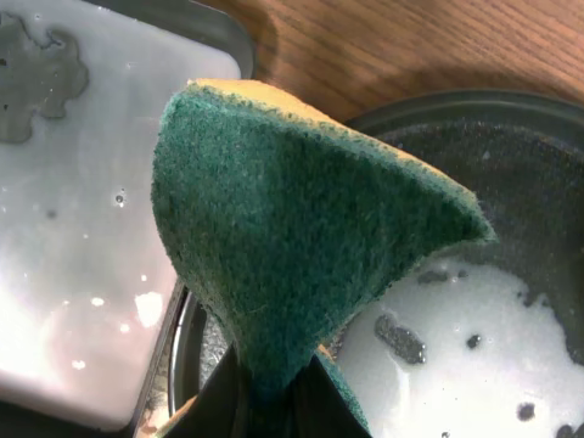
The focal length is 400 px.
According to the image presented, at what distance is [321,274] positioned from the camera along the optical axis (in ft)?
0.23

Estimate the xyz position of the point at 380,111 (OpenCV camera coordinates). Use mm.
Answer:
(50, -61, 228)

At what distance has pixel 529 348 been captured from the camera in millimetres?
269

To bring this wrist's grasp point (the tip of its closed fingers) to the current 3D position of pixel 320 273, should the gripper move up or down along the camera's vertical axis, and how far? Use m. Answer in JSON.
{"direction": "up", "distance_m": 0.024}

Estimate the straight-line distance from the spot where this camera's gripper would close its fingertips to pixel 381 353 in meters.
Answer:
0.19

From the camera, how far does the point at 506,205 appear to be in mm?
255

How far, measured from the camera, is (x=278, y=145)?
0.07 metres

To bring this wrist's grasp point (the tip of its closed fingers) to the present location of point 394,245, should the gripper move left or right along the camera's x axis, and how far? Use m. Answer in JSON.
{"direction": "right", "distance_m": 0.025}

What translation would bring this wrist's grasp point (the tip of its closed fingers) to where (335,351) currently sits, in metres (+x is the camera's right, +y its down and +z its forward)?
(0.034, 0.052, 0.162)

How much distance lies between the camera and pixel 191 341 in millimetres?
241

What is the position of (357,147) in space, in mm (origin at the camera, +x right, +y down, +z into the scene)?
(11, -12, 70)

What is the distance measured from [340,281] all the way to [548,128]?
9.25 inches

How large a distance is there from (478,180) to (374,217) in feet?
0.68

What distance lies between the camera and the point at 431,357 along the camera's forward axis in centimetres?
26.4

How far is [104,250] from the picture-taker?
235 mm

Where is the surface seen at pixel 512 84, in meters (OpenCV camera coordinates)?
(0.135, -0.083, 0.249)

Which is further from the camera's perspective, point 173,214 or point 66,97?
point 66,97

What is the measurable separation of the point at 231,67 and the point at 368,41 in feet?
0.27

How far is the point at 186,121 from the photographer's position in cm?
7.4

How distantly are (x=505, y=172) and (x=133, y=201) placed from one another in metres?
0.23

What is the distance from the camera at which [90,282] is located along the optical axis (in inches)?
9.31

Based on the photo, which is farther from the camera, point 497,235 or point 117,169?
point 497,235

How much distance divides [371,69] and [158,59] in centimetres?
12.6

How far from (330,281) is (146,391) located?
223 millimetres

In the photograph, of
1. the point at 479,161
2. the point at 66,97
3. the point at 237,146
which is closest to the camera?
the point at 237,146

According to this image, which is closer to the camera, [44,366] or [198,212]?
[198,212]

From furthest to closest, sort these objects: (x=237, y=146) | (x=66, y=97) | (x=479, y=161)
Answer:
(x=479, y=161), (x=66, y=97), (x=237, y=146)
